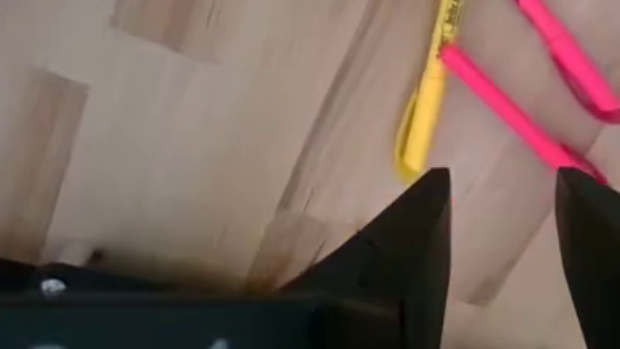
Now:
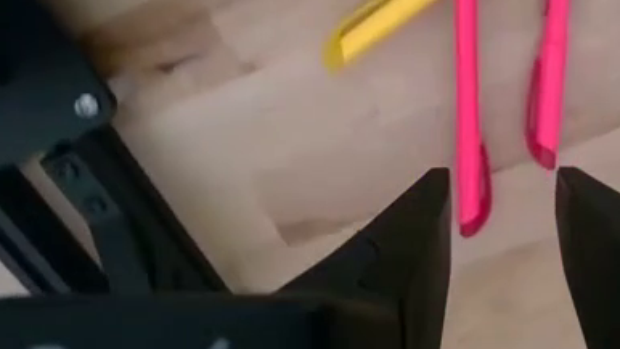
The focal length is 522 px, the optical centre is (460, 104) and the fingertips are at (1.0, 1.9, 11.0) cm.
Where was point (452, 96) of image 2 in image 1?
[508, 131]
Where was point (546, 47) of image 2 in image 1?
[552, 43]
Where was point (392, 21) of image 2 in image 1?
[429, 120]
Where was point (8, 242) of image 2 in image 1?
out of view
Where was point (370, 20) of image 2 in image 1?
[412, 134]
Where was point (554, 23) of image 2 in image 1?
[543, 24]
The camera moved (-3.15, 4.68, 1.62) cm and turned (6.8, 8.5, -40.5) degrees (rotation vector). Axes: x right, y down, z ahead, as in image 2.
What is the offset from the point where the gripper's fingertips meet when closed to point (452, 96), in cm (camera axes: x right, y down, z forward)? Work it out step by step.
Match in image 1: (508, 131)
Lens distortion: small
Without the rotation = (508, 131) rotated by (-6.8, -8.5, 40.5) degrees = (386, 188)
Shift in y = 188 − 96 = 92 px
Pixels from centre = 188 − 104 = 84 px
Depth = (focal length × move down − pixels from centre × move ahead) / shift = (522 × 4.68 − 84 × 1.62) / 92 = (2442.96 − 136.08) / 92 = 2306.88 / 92 = 25.1 cm
Right of the camera = (x − centre x) × depth / focal length = (452 − 460) × 25.1 / 522 = -0.4 cm
Down from the camera = (y − centre y) × depth / focal length = (96 − 104) × 25.1 / 522 = -0.4 cm
From the fingertips = (right, down, depth) − fingertips = (-0.4, -0.4, 25.1) − (1.0, 1.9, 11.0) = (-1.4, -2.3, 14.1) cm
If I closed now, would that point be between the fingertips? no
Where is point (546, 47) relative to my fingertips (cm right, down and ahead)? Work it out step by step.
Match in image 1: (552, 43)
Lens distortion: small
Without the rotation = (552, 43) rotated by (-6.8, -8.5, 40.5) degrees = (476, 148)
Shift in y = 148 − 47 = 101 px
Pixels from centre = 148 − 104 = 44 px
Depth = (focal length × move down − pixels from centre × move ahead) / shift = (522 × 4.68 − 44 × 1.62) / 101 = (2442.96 − 71.28) / 101 = 2371.68 / 101 = 23.5 cm
Right of the camera = (x − centre x) × depth / focal length = (546 − 460) × 23.5 / 522 = 3.9 cm
Down from the camera = (y − centre y) × depth / focal length = (47 − 104) × 23.5 / 522 = -2.6 cm
From the fingertips = (right, down, depth) − fingertips = (3.9, -2.6, 23.5) − (1.0, 1.9, 11.0) = (2.9, -4.5, 12.5) cm
If I closed now, would that point be between the fingertips? no
